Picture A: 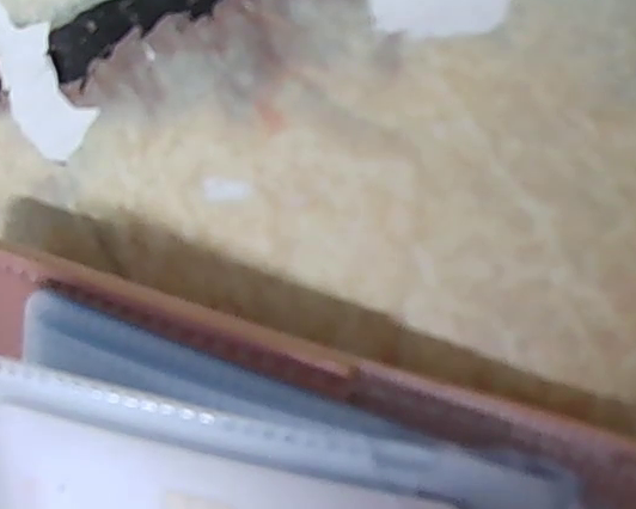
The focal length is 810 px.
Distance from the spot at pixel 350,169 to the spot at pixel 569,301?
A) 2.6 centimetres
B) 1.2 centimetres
A
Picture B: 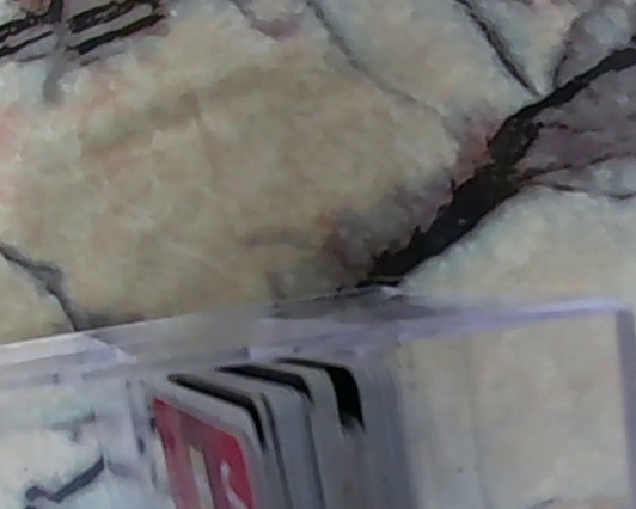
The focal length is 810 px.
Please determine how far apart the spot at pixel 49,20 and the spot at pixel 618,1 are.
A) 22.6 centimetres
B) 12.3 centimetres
B
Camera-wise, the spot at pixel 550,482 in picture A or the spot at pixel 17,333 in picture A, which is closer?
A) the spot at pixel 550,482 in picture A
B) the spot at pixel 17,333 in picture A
A
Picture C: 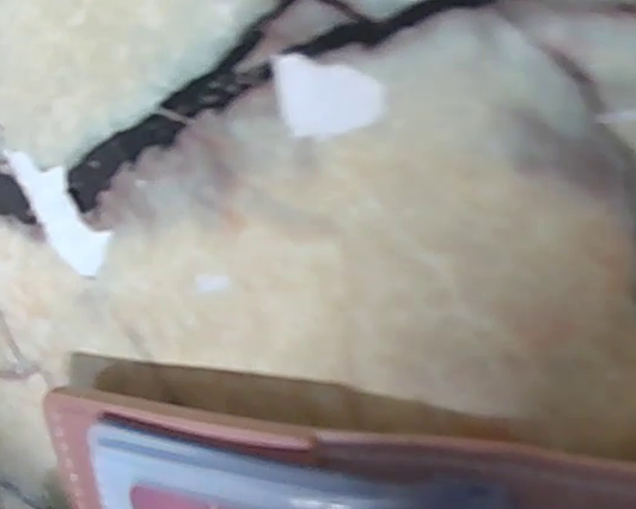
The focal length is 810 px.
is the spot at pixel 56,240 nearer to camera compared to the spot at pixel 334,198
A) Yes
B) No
B
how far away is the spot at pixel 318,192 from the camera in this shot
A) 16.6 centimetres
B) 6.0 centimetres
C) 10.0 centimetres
C
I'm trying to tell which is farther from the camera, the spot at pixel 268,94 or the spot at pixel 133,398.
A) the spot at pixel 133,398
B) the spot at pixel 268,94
A
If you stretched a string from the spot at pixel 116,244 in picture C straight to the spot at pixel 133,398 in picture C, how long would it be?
2.5 centimetres
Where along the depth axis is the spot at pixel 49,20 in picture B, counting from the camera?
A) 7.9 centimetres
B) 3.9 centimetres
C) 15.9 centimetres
C
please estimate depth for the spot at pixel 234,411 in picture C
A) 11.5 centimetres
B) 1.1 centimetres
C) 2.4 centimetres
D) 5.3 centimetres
A
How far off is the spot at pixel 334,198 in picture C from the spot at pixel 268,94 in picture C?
1.6 centimetres
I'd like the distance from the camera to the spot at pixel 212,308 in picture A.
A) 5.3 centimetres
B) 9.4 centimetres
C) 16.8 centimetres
B
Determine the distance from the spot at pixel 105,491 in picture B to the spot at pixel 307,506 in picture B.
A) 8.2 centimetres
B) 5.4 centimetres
A
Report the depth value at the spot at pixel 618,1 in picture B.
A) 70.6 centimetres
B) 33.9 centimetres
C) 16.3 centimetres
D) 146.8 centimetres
C
